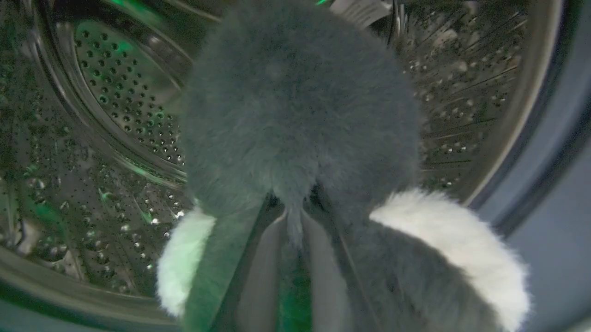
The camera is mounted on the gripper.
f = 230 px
In this image, the depth of pixel <164, 41> is roughly 30.2 cm.
Along the camera's viewing axis, pixel <157, 59> is 31.4 cm out.
Measured point to point, pixel <157, 59> and pixel <164, 41> are 2.8 cm apart.
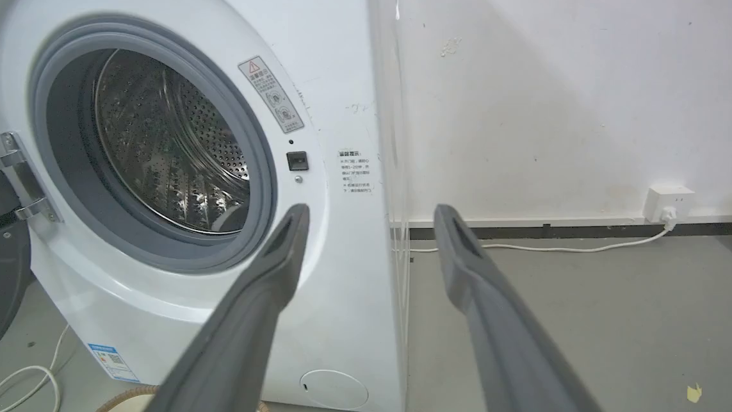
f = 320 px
In this image, the depth of the socket at pixel <668, 194> is roughly 78.8 cm.
Along the camera's viewing axis, pixel <103, 90> is 44.5 cm out.
Measured point to point, pixel <491, 123> and the socket at pixel <668, 194> are 49.4 cm apart.
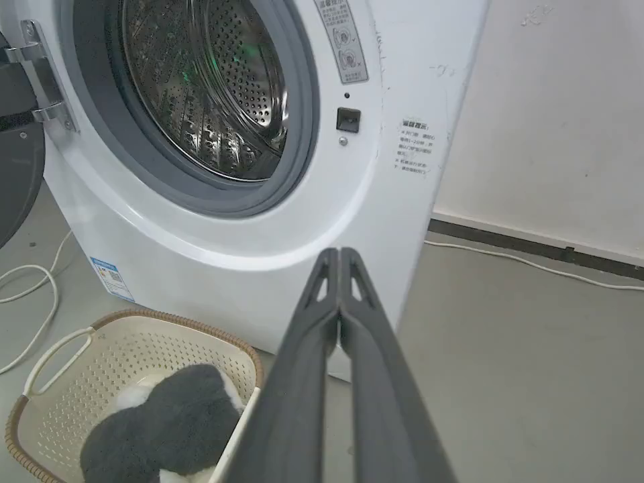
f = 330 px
In this image, the depth of the basket at pixel <70, 395> is roughly 49.3 cm.
Along the camera's viewing axis, pixel <626, 253> is 78.3 cm out.
Measured point to point, pixel <592, 190> and the basket at pixel <70, 395> are 109.2 cm apart.
